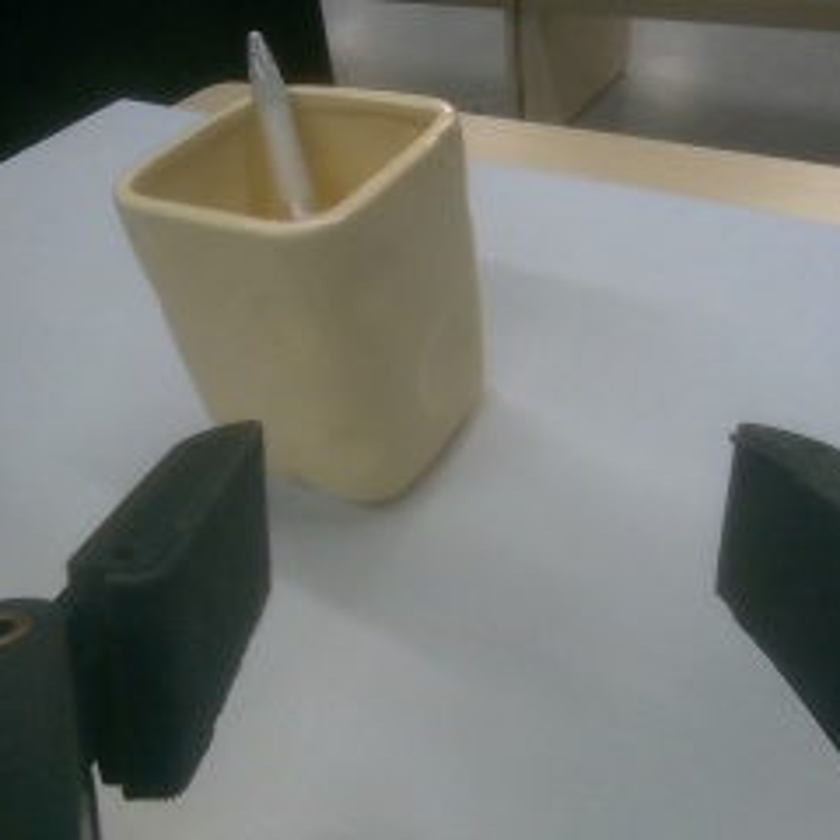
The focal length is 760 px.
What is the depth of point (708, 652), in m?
0.211
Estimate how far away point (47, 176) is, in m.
0.496
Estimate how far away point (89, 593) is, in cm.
6.8
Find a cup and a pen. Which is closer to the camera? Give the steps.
Cup: pixel (320, 306), depth ≈ 19.8 cm
Pen: pixel (271, 96), depth ≈ 24.1 cm
Comparison: 19.8 < 24.1
Closer to the camera: cup
